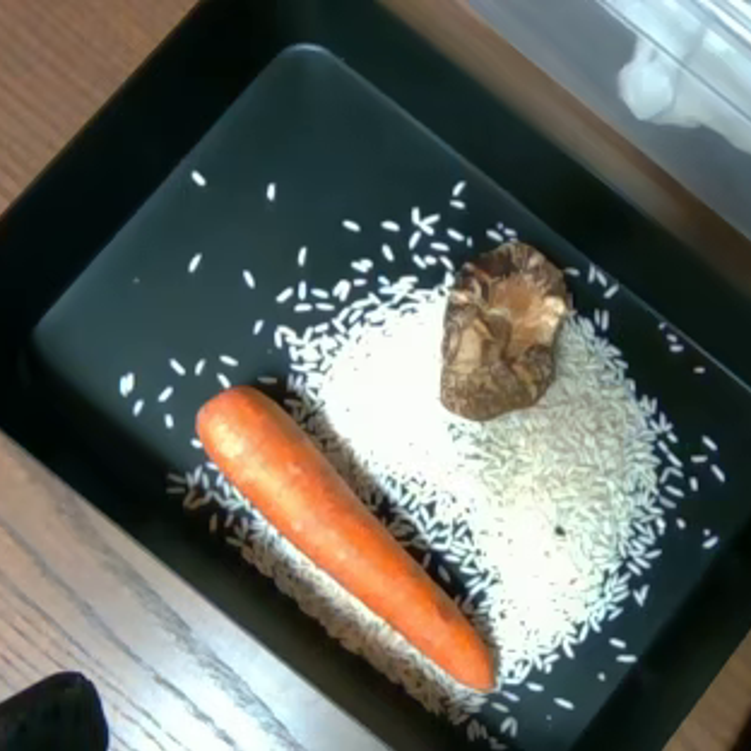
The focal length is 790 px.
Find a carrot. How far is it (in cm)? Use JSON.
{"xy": [263, 453], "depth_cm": 25.3}
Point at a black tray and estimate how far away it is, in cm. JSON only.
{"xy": [71, 304], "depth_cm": 28.4}
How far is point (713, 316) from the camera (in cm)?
27.9
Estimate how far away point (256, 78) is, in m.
0.30
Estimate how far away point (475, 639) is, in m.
0.27
